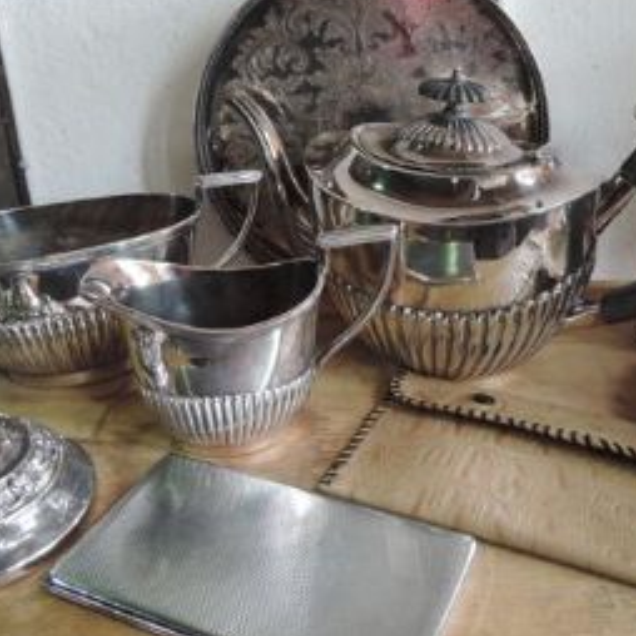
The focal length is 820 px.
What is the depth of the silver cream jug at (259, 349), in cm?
54.4
